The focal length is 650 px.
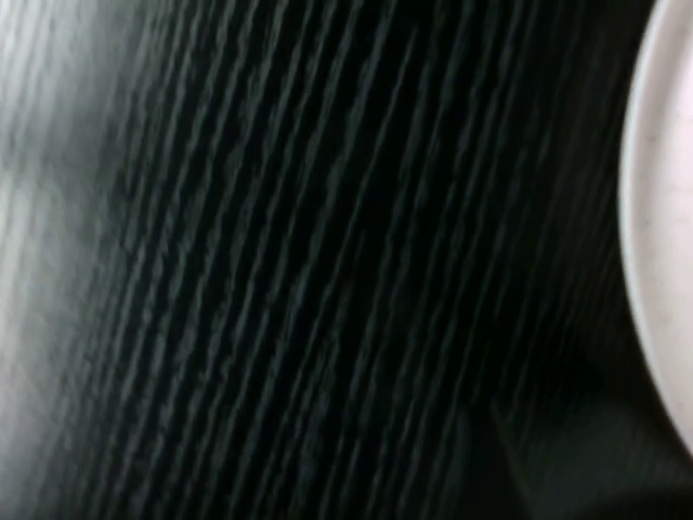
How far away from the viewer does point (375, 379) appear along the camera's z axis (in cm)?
15.4

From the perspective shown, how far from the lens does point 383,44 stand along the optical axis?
5.59 inches

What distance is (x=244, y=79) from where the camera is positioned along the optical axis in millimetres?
143

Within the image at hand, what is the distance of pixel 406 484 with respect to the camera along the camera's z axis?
15.8 cm

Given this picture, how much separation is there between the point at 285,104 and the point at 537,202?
0.06m

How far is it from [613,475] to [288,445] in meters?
0.08

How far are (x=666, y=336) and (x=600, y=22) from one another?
70mm

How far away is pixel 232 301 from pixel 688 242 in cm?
10.2

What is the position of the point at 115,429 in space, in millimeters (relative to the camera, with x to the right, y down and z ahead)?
(-54, 37, 156)

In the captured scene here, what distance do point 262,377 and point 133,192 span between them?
0.168 feet

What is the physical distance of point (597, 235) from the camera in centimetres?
14.9

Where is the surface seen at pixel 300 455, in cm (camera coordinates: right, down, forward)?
(-1.1, 4.3, 15.7)

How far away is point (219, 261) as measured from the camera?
0.15 meters

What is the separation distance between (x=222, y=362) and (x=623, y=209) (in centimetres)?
9.6

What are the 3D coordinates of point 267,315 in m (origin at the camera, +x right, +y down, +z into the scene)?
(-0.018, 0.010, 0.152)

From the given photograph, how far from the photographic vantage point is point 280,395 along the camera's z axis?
0.507ft

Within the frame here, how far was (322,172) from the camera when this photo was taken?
14.6 cm

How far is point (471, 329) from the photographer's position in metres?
0.15
